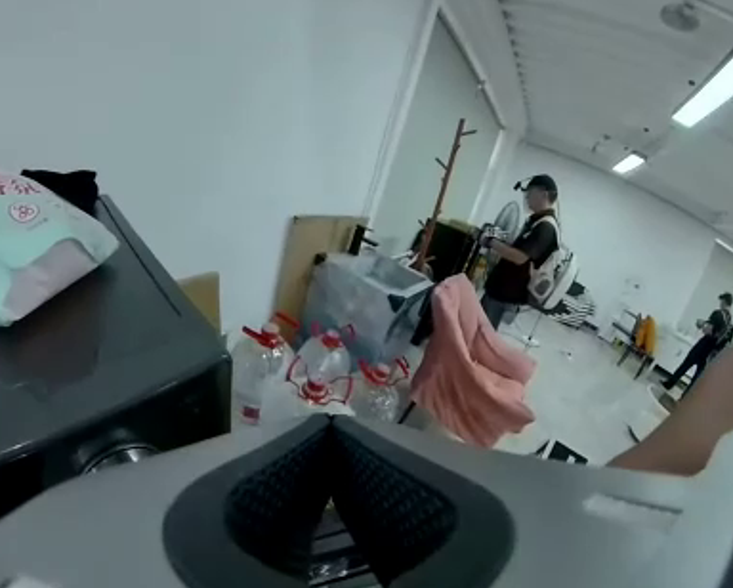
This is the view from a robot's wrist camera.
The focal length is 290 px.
point column 512, row 155 z distance from camera (metres) ... 4.4
farther from lens, point column 189, row 199 or point column 125, row 430 ... point column 189, row 199
depth excess of point column 455, row 96 over point column 201, row 153 (metres) ... 1.6
dist point column 455, row 96 to point column 189, row 199 (metres) ... 2.6
point column 428, row 146 depth (metres) ... 2.3
